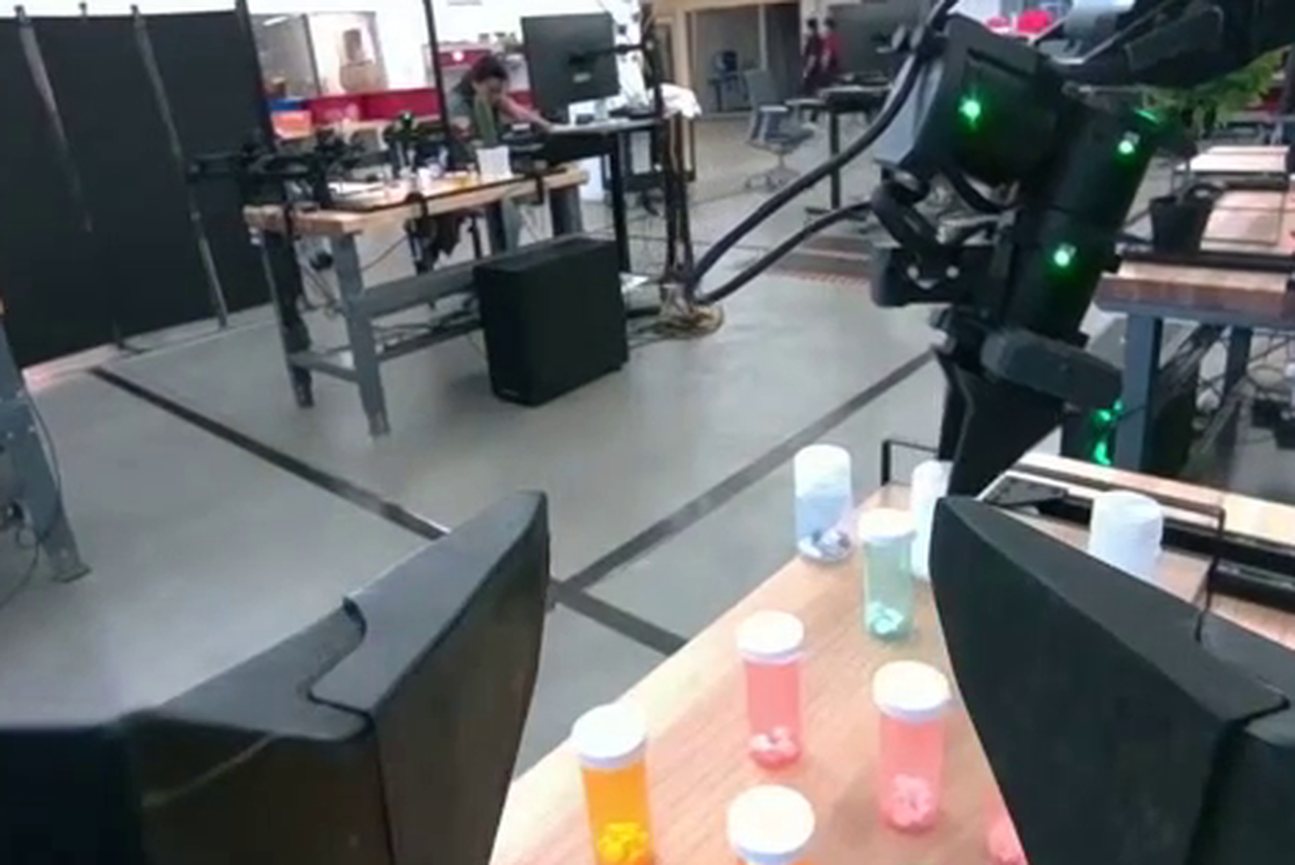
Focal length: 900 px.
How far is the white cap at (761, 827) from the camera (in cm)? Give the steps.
Real size ≈ 2.6 cm
Endpoints: (727, 827), (813, 827)
Size in the image = 813 - 727 = 86 px
Distance from the camera = focal length · real size / size in the image = 900 · 2.6 / 86 = 27.2 cm
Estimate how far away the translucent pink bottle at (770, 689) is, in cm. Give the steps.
Real size ≈ 6.8 cm
Endpoints: (770, 612), (770, 769)
Size in the image = 769 - 612 = 157 px
Distance from the camera = focal length · real size / size in the image = 900 · 6.8 / 157 = 39.0 cm
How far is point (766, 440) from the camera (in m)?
3.184
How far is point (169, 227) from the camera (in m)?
4.682
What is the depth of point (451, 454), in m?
3.246
